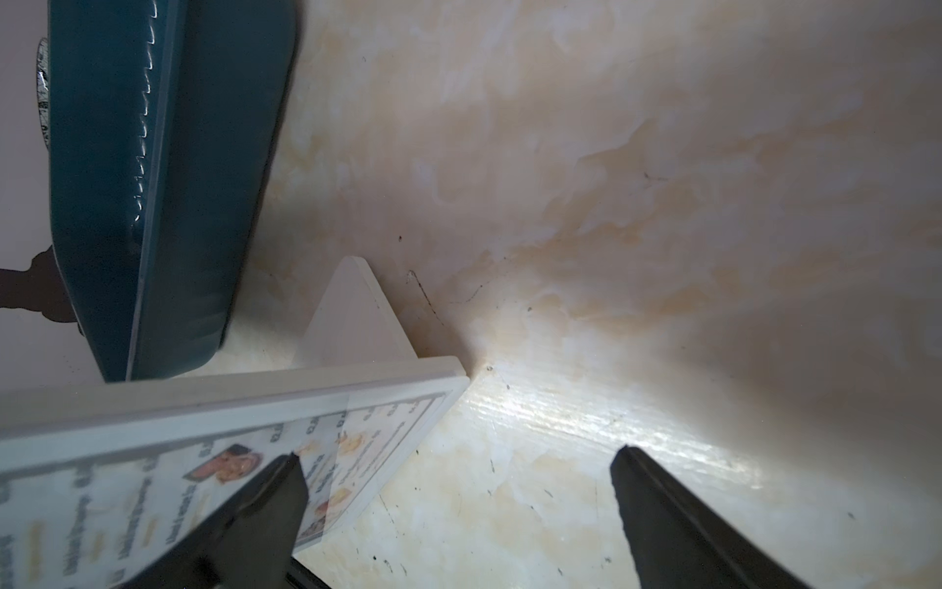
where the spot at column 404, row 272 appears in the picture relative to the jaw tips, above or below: above
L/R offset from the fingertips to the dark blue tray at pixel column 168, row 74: 148 mm left
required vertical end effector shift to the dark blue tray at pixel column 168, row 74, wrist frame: 101 mm up
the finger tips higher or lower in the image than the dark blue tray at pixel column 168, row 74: lower
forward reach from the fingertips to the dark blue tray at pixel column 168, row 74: 128 mm
